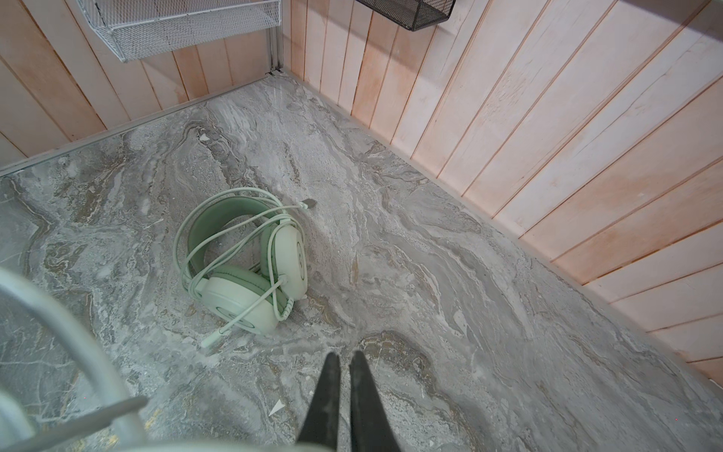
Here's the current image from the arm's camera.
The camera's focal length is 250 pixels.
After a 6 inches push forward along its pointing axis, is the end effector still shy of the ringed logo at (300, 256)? yep
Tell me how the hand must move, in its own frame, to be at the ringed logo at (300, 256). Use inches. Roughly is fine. left 2 inches, then down 4 inches, then forward 9 inches
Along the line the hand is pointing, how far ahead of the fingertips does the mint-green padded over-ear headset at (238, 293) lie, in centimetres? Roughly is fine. around 16 centimetres
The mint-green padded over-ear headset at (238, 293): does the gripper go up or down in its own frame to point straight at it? down
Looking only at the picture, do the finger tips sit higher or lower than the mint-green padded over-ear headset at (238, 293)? lower
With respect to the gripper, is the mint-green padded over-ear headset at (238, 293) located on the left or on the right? left
